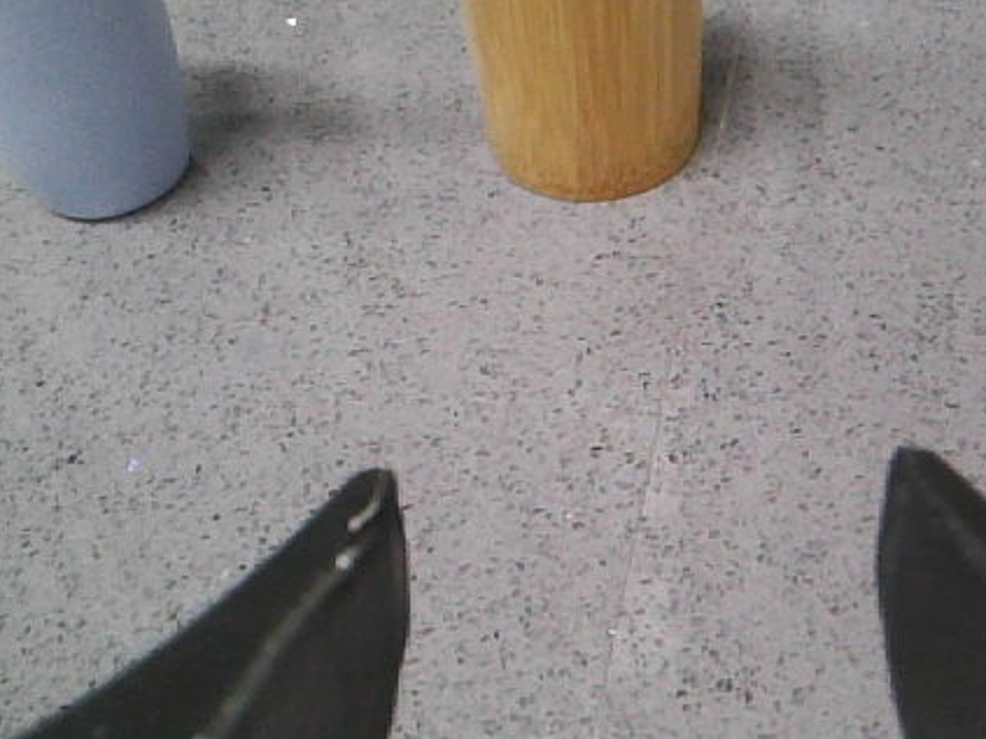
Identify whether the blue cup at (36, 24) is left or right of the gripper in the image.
My answer: left.
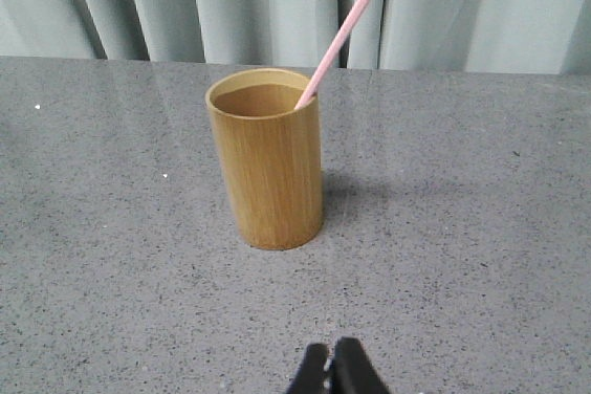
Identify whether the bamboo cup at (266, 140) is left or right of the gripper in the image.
My answer: left.
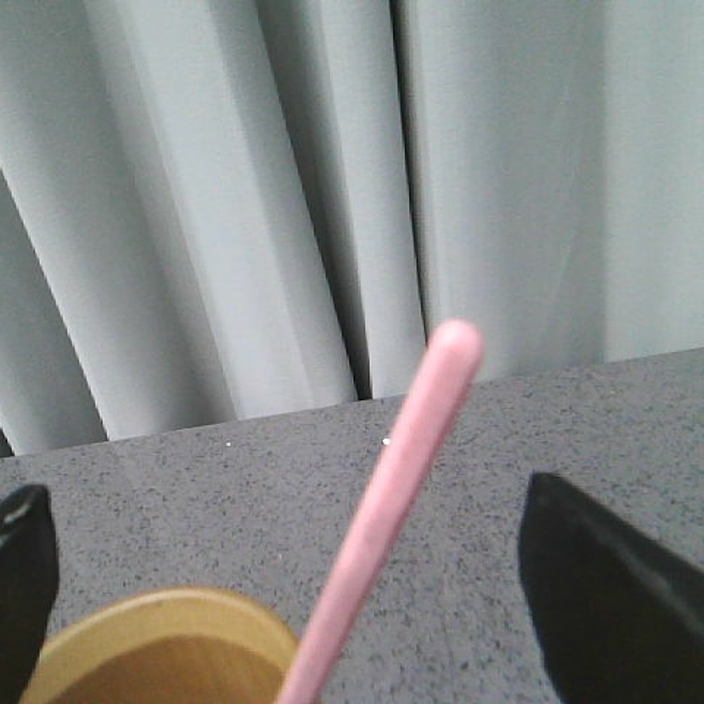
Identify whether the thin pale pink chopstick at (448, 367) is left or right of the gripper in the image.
My answer: right.
